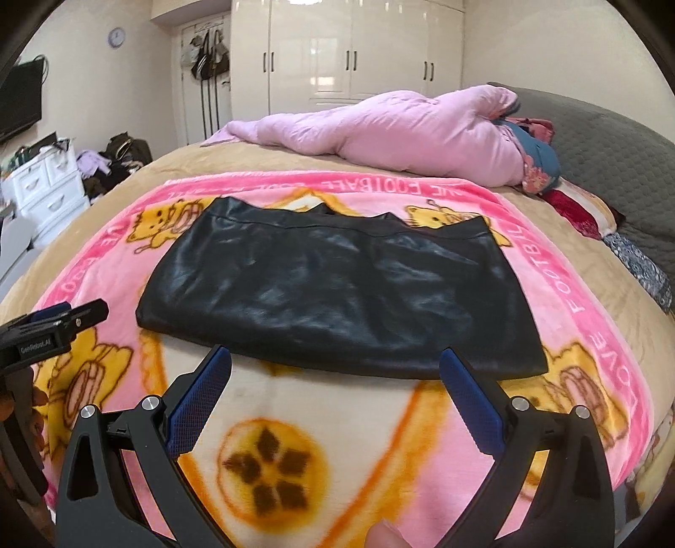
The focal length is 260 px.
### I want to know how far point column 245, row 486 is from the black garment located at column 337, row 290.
Approximately 0.203 meters.

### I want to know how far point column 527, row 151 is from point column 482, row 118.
Approximately 0.231 meters.

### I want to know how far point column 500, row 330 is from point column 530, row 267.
Approximately 0.240 meters.

